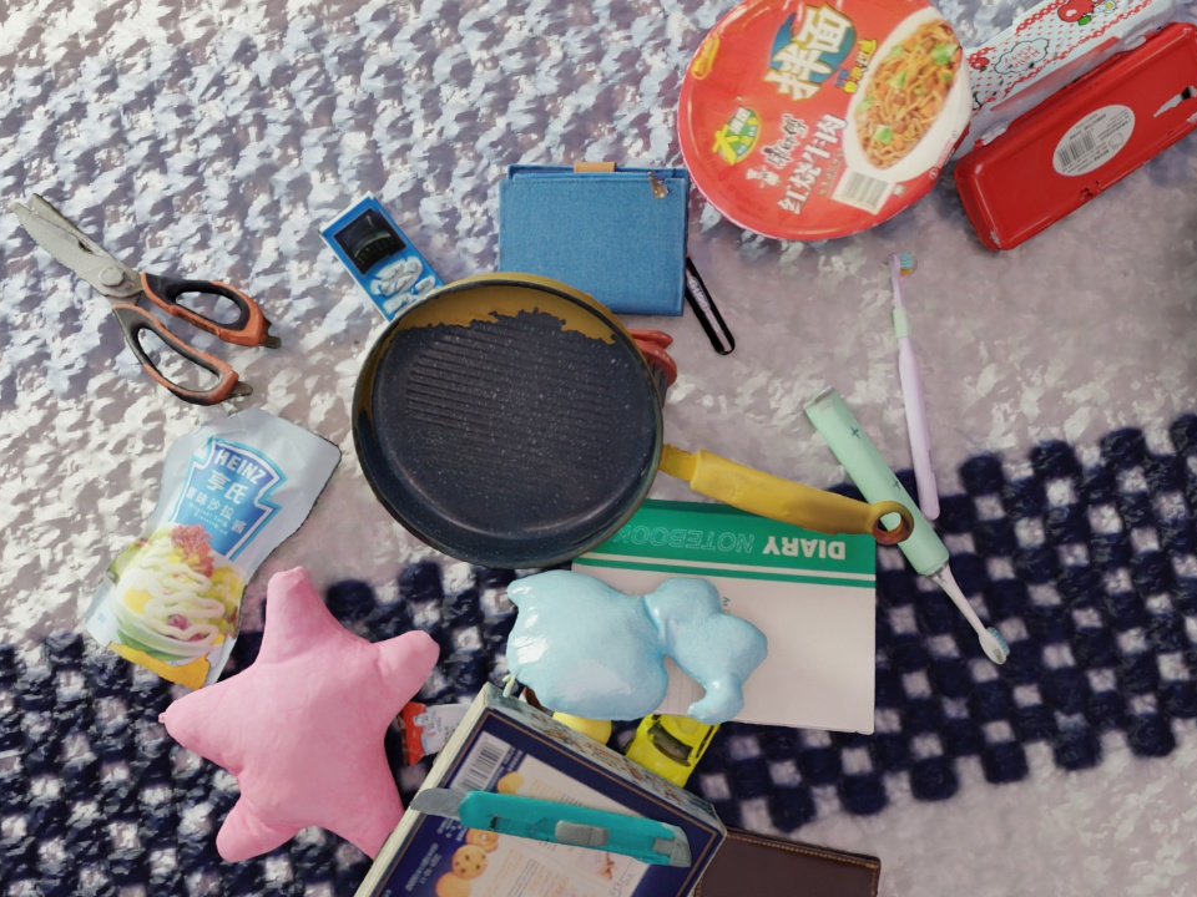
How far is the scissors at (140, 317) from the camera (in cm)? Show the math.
Edge pixels: (15, 202), (273, 348)
Real size across the view ≈ 20.9 cm
Size in pixels = √((273 - 15)² + (348 - 202)²) = 296 px
Focal length ≈ 1140 px
Depth = focal length · real size / size in pixels = 1140 · 20.9 / 296 = 80.5 cm
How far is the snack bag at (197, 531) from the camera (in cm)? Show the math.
Edge pixels: (275, 415), (135, 664)
Real size across the view ≈ 19.6 cm
Size in pixels = √((275 - 135)² + (664 - 415)²) = 286 px
Depth = focal length · real size / size in pixels = 1140 · 19.6 / 286 = 78.1 cm
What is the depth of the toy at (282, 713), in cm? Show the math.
Edge pixels: (282, 570), (280, 845)
Real size across the view ≈ 18.0 cm
Size in pixels = √((282 - 280)² + (845 - 570)²) = 275 px
Depth = focal length · real size / size in pixels = 1140 · 18.0 / 275 = 74.6 cm
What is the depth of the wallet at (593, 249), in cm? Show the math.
Edge pixels: (498, 240), (686, 240)
Real size across the view ≈ 13.1 cm
Size in pixels = 686 - 498 = 188 px
Depth = focal length · real size / size in pixels = 1140 · 13.1 / 188 = 79.4 cm
